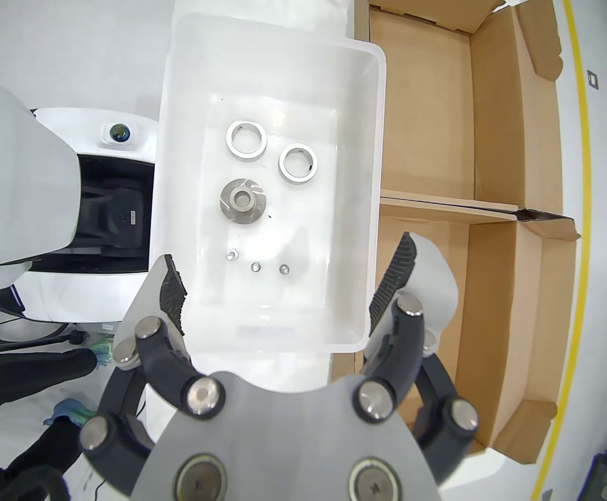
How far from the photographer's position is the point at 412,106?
12.46 inches

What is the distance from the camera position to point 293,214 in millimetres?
299

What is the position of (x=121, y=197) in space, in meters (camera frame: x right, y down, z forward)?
(-0.486, -0.129, 0.647)

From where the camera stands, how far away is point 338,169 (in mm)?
305

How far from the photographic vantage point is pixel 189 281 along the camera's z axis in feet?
0.929

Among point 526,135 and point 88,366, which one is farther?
point 88,366

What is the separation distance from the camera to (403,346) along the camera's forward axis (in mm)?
70

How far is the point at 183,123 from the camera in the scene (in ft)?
0.747

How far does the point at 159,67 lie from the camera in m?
0.799

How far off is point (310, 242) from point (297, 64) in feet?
0.666

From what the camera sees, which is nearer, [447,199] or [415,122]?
[447,199]

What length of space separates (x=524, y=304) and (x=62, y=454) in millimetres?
1300

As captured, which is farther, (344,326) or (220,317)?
(220,317)

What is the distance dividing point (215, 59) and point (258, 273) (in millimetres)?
247

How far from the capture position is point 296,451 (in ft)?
0.158

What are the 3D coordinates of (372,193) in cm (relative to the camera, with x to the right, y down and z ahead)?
(8.0, -4.8, 22.0)

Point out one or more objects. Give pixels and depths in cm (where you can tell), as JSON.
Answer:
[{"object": "flanged metal hub", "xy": [243, 200], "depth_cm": 27.2}, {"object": "clear plastic tray", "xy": [373, 141]}]

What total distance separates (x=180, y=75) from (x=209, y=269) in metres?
0.206
